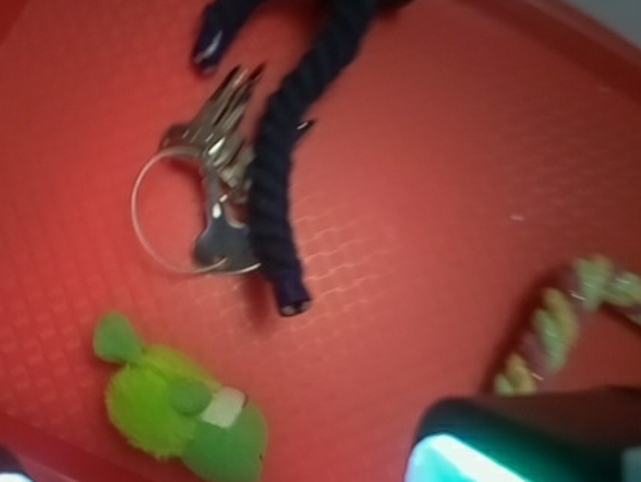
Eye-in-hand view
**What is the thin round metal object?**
It is a key ring with keys on it.

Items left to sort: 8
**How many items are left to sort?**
8 items

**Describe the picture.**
A red tray holds a bunch of keys, a dark twisted rope, a fuzzy green toy and a multicoloured twisted item, with dark gripper parts at the bottom edge.

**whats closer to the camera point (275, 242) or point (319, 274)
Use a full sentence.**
Of point (275, 242) and point (319, 274), the one in front from the camera's view is point (275, 242).

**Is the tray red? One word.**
Yes

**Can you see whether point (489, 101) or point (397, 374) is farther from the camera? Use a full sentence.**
When point (489, 101) and point (397, 374) are compared by camera distance, the farther is point (489, 101).

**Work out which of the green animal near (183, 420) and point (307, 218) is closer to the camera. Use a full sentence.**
Of the green animal near (183, 420) and point (307, 218), the lower depth value goes to the green animal near (183, 420).

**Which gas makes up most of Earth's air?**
Nitrogen

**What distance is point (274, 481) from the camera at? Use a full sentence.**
The scene depth at point (274, 481) is 18.8 cm.

